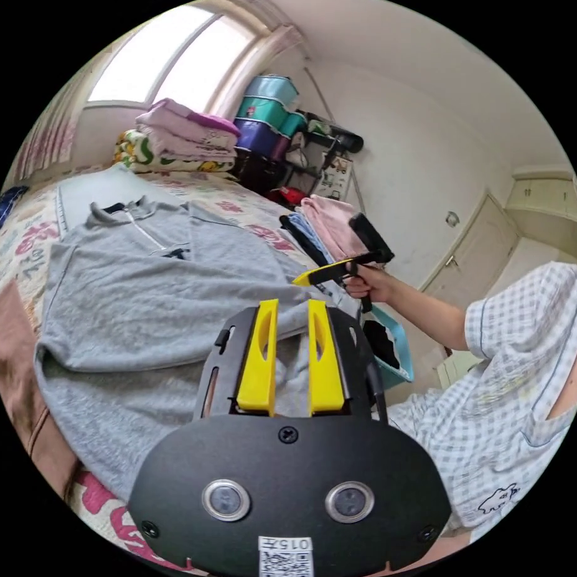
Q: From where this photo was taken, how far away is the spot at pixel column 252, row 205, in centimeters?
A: 119.7
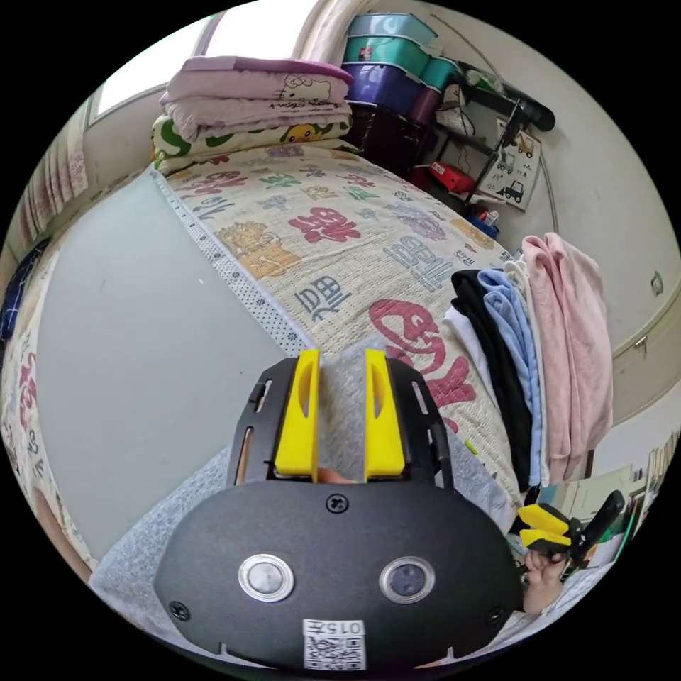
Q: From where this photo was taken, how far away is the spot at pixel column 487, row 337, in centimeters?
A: 31.3
